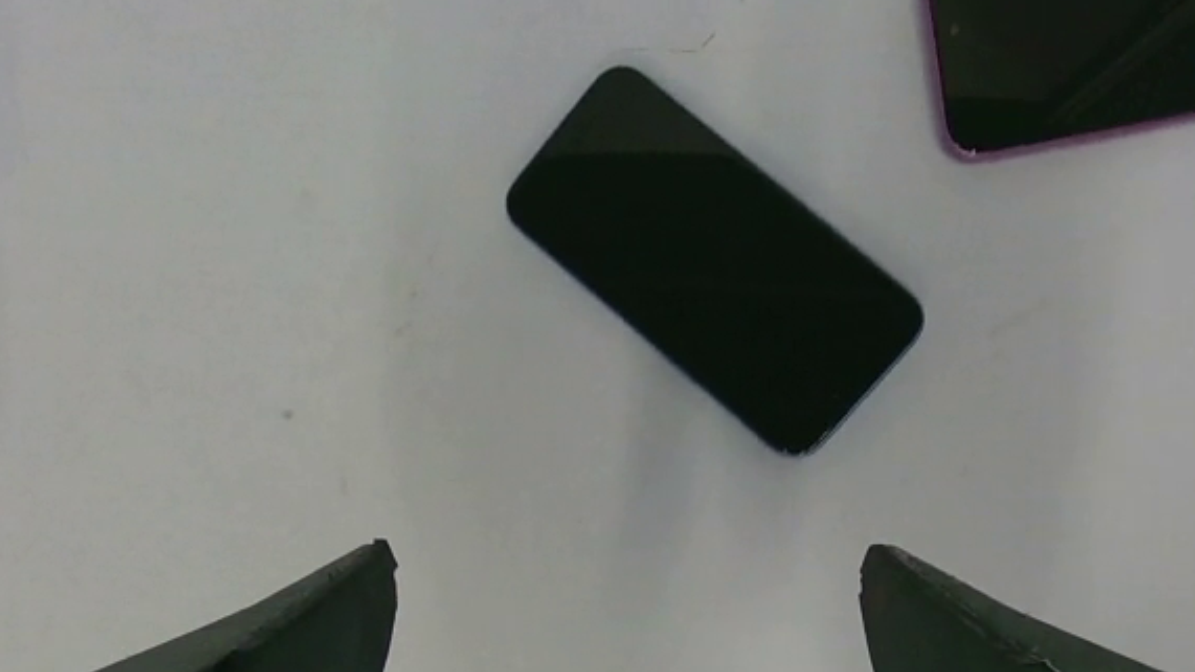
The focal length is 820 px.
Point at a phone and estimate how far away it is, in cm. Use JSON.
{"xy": [756, 298], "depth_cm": 29.2}
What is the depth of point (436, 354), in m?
0.32
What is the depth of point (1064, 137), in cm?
27.2
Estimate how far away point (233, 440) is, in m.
0.34
